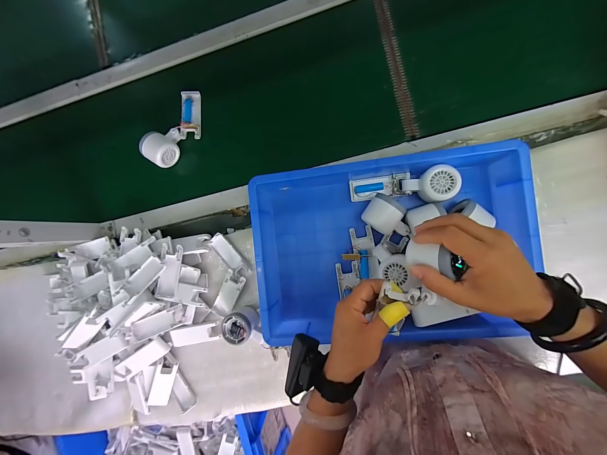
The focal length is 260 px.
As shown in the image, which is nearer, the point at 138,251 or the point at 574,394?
the point at 574,394

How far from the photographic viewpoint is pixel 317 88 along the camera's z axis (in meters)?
0.577

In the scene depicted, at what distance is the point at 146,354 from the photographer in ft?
1.654

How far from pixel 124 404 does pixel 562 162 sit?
3.250 ft

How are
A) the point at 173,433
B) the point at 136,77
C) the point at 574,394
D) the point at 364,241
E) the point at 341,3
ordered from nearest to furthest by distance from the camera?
the point at 574,394 → the point at 364,241 → the point at 341,3 → the point at 136,77 → the point at 173,433

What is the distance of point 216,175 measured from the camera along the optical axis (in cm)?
60.5

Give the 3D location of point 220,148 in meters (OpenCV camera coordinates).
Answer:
(-0.191, -0.180, 0.585)

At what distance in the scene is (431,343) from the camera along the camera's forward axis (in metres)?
0.399

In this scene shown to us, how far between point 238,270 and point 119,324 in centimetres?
23.9

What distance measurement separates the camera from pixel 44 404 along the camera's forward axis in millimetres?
594

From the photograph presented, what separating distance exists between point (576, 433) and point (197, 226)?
0.571 meters

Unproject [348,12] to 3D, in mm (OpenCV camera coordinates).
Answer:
(92, -437, 521)

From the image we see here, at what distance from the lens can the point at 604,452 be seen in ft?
0.587

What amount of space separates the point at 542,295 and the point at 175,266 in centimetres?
54.8

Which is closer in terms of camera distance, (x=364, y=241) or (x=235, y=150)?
(x=364, y=241)

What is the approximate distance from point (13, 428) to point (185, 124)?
80.3cm

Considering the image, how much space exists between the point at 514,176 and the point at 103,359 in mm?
789

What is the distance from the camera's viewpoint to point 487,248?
239 millimetres

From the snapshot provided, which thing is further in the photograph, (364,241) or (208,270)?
(208,270)

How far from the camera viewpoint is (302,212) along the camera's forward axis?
49.2cm

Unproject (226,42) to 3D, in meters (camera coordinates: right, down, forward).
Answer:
(-0.162, -0.388, 0.538)

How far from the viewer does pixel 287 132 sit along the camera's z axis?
23.63 inches

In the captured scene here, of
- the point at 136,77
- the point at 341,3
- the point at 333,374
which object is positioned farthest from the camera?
the point at 136,77
